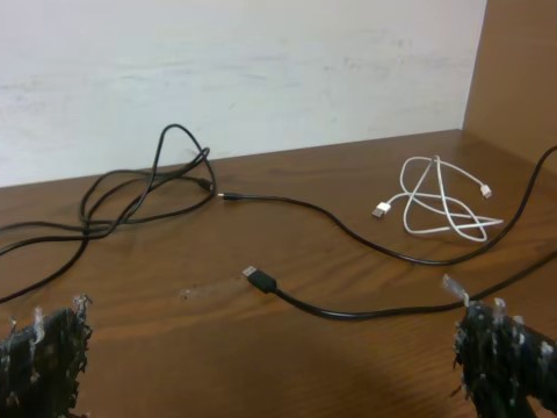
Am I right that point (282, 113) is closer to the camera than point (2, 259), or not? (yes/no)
No.

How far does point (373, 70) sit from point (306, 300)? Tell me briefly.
The distance separating point (306, 300) and point (373, 70) is roughly 17.2 in.

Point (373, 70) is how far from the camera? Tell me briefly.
The depth of point (373, 70) is 24.5 in.

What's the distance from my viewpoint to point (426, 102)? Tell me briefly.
Along the camera's viewing axis, point (426, 102) is 26.8 in out.

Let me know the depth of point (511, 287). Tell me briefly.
The depth of point (511, 287) is 14.0 in.

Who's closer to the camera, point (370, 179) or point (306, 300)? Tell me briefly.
Depth-wise, of point (370, 179) and point (306, 300), the nearer is point (306, 300).

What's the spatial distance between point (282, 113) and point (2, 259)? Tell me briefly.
Measured point to point, point (282, 113) and point (2, 259) are 17.1 in apart.

